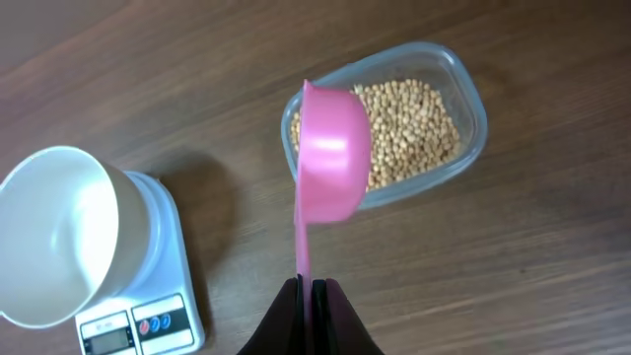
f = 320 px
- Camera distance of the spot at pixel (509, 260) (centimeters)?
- 28.0 centimeters
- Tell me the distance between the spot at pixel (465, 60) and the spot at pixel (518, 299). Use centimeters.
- 23.0 centimeters
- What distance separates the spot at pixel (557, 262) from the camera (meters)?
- 0.270 meters
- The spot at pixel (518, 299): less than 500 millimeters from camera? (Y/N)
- Y
